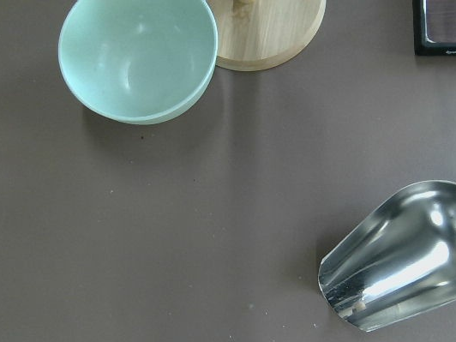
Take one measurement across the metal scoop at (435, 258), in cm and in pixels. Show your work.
Physical size ≈ 10.4 cm
Edge pixels: (409, 185), (451, 301)
Apparent size = √((451 - 409)² + (301 - 185)²) = 123 px
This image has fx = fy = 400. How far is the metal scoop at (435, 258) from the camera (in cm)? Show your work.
Depth = focal length · physical size / apparent size = 400 · 10.4 / 123 = 33.8 cm
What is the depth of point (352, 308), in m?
0.339
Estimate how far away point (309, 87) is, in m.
0.381
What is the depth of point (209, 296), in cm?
35.7
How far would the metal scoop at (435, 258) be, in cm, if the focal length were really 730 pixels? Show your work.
Depth = focal length · physical size / apparent size = 730 · 10.4 / 123 = 61.7 cm
